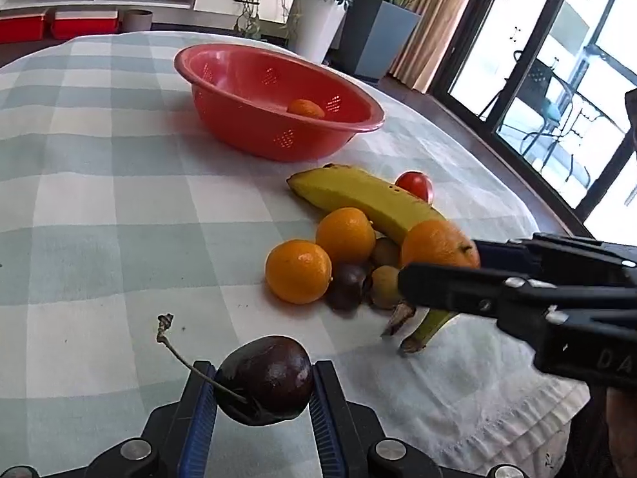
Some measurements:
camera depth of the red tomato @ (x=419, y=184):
27.8cm
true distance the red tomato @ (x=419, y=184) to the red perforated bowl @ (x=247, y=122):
13.8cm
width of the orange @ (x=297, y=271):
3.8cm
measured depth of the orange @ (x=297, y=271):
22.3cm
